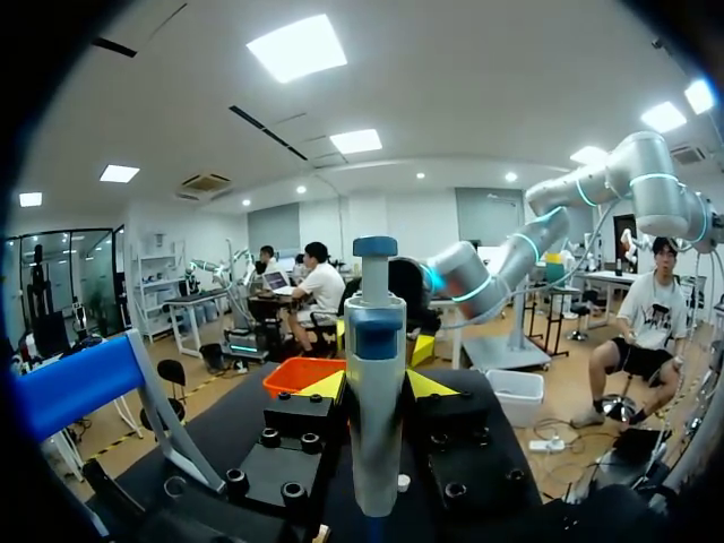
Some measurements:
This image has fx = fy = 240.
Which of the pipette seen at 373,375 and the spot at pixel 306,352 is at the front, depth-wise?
The pipette seen at 373,375

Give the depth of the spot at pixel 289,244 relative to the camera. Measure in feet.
18.7 ft

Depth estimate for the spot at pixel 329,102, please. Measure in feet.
6.0 ft

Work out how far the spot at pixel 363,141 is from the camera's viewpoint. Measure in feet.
9.0 ft

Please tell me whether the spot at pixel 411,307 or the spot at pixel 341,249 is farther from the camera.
The spot at pixel 341,249

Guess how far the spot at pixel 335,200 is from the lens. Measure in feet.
17.6 ft

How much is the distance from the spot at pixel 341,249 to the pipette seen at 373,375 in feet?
18.1 ft

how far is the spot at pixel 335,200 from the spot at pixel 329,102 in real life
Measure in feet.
11.7 ft

